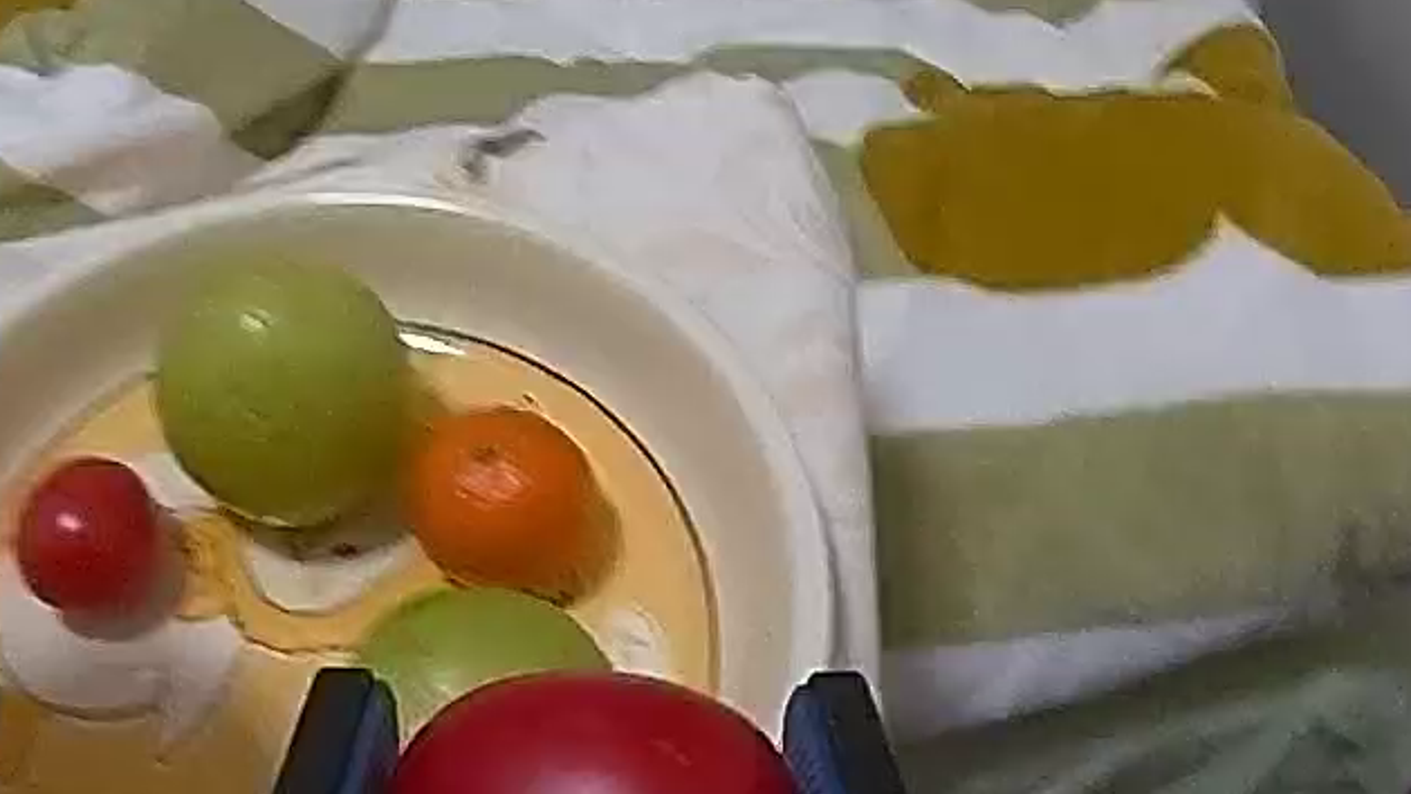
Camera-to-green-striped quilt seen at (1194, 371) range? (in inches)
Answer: About 17.1 inches
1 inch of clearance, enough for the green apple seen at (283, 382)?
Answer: No
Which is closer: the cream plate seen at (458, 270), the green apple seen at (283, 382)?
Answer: The green apple
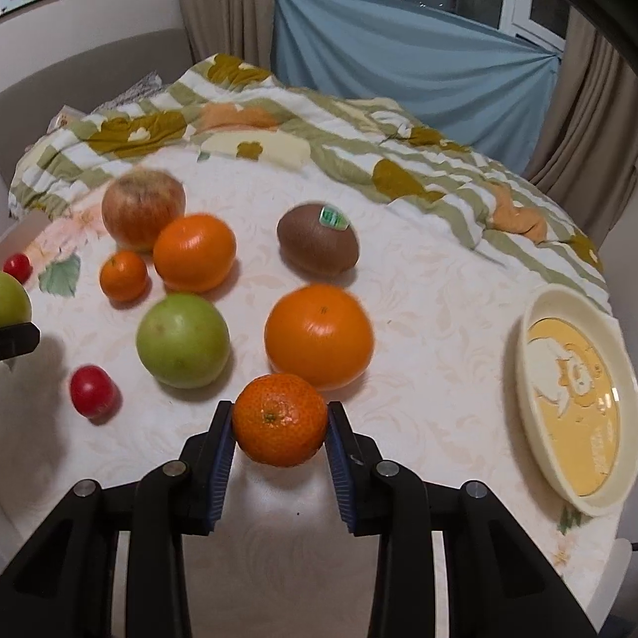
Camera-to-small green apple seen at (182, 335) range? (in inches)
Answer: About 5.6 inches
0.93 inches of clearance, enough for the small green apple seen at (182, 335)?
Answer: No
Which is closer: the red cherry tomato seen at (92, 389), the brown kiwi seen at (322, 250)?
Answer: The red cherry tomato
